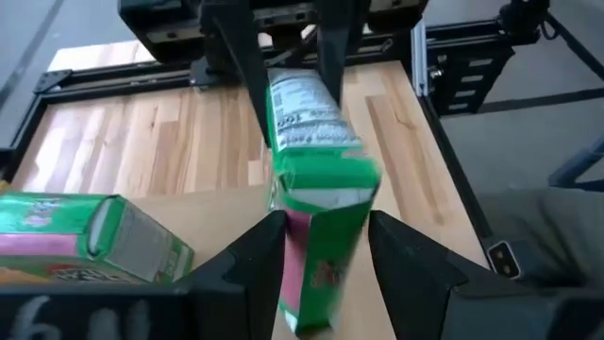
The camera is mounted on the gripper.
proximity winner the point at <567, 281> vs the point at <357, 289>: The point at <357, 289>.
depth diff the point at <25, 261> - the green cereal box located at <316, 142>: 61 mm.
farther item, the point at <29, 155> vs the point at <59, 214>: The point at <29, 155>.
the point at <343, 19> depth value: 167 mm.
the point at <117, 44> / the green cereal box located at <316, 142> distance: 808 mm.
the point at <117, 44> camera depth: 714 mm.
